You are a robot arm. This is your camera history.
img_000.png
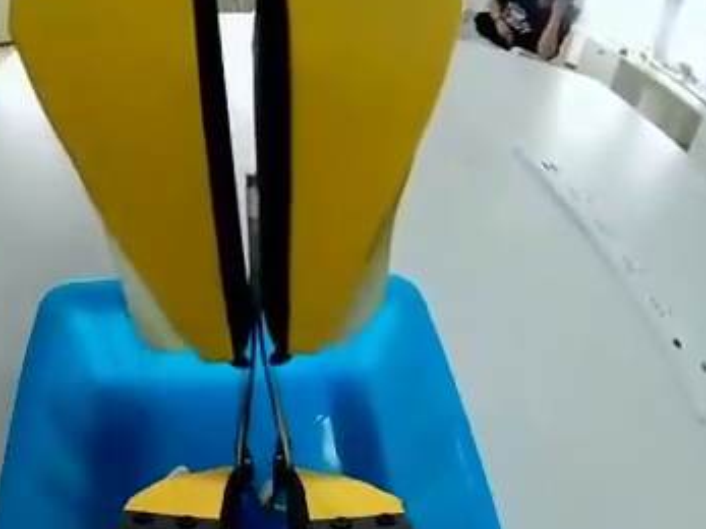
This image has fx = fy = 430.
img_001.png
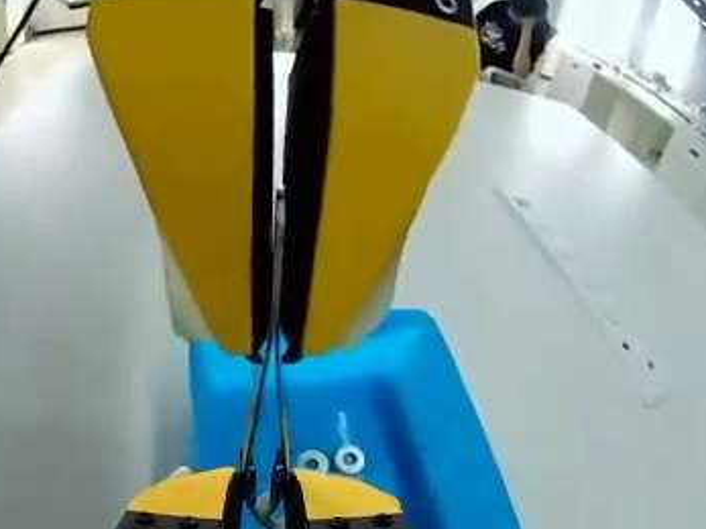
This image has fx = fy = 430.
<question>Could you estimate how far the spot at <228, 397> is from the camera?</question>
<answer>I'd estimate 20.8 centimetres.</answer>
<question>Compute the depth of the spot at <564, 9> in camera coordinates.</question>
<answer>321.1 centimetres, roughly.</answer>
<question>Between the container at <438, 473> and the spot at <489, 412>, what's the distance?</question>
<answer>My estimate is 6.9 centimetres.</answer>
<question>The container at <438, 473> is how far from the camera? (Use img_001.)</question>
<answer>Roughly 19.2 centimetres from the viewpoint.</answer>
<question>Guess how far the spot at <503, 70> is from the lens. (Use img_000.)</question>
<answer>Around 64.1 centimetres.</answer>
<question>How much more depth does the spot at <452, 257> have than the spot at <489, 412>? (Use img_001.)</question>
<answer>Approximately 10.7 centimetres.</answer>
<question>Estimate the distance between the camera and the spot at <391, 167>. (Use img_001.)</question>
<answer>Maybe 5.4 centimetres.</answer>
